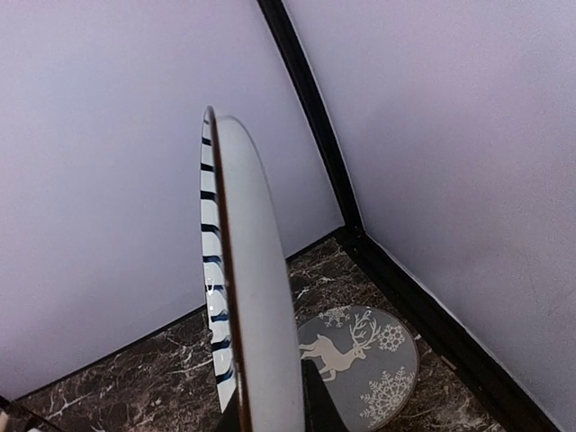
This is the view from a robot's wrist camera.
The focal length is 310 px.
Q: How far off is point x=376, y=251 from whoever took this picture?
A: 607 millimetres
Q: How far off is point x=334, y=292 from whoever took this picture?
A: 530 millimetres
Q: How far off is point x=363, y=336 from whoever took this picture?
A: 428 millimetres
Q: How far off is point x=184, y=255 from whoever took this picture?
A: 589 millimetres
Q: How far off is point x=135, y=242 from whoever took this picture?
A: 542 millimetres
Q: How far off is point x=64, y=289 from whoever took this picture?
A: 527 millimetres
